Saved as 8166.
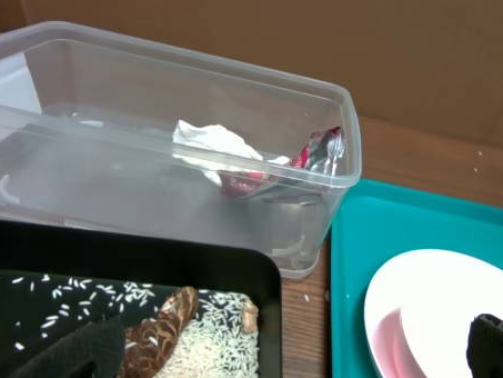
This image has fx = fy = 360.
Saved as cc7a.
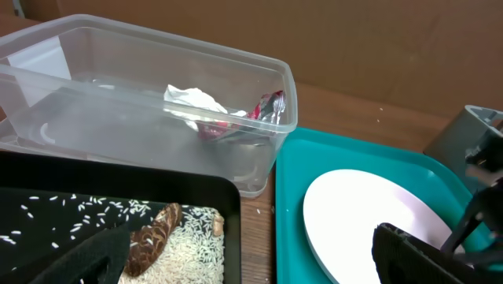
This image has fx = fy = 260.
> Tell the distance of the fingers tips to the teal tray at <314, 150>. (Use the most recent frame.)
~326 mm
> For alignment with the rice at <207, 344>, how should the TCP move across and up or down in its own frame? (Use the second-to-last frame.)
Left: 59 mm / down: 119 mm
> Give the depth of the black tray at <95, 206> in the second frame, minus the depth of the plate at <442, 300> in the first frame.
-58 mm
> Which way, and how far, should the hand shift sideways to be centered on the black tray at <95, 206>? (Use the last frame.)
Left: 155 mm
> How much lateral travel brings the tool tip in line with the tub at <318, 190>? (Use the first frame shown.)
Right: 15 mm
